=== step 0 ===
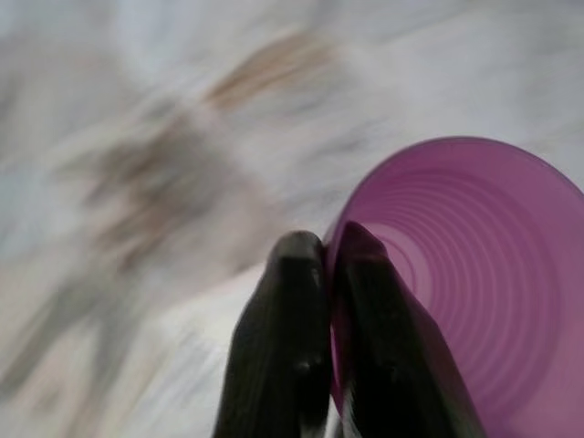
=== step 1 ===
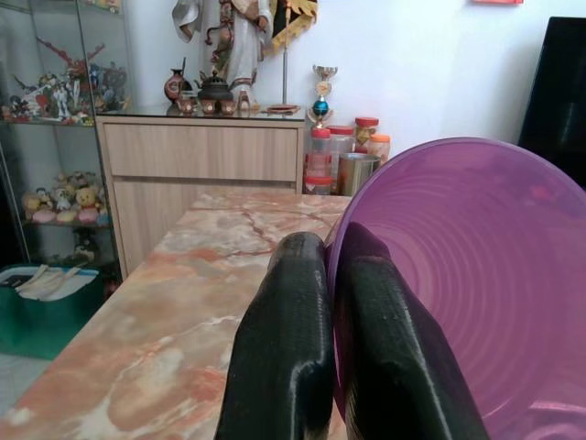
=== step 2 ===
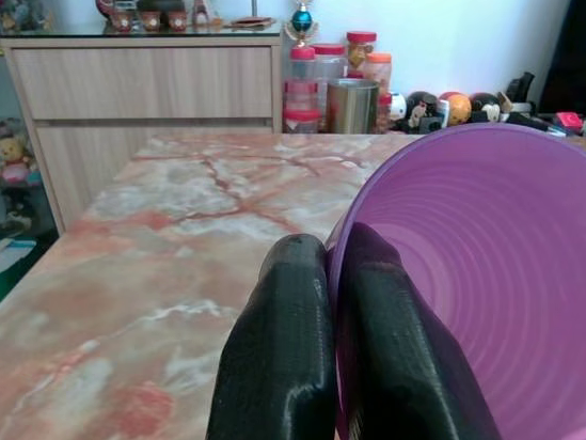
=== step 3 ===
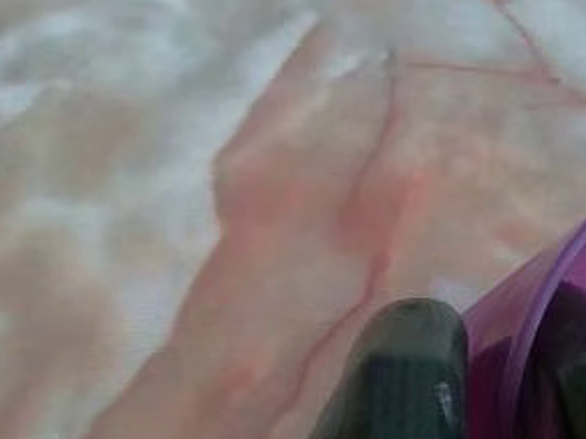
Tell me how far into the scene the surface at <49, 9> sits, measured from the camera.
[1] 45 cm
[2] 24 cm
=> [2]
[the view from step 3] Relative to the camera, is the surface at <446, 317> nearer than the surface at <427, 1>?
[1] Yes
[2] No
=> [1]
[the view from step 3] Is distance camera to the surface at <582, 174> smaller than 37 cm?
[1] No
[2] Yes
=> [2]
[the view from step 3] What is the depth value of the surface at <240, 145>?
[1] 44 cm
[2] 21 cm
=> [2]
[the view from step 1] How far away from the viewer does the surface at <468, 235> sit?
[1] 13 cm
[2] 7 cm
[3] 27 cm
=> [1]
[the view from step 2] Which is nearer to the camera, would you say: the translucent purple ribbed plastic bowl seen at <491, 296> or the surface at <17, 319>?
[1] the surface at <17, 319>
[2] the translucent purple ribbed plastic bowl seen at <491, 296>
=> [2]
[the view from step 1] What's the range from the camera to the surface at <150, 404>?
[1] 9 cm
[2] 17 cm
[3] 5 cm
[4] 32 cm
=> [4]
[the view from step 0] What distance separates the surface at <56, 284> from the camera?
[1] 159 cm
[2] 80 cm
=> [2]
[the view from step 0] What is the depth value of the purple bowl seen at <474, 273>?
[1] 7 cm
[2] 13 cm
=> [2]
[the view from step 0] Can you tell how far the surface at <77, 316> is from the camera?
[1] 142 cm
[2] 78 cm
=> [2]
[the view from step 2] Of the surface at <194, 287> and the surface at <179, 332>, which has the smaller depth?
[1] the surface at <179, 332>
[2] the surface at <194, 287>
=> [1]
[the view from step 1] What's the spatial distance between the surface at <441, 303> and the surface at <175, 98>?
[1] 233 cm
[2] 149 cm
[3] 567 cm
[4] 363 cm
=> [2]
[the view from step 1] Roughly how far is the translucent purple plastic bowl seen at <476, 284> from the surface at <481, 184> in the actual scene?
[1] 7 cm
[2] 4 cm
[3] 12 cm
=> [2]
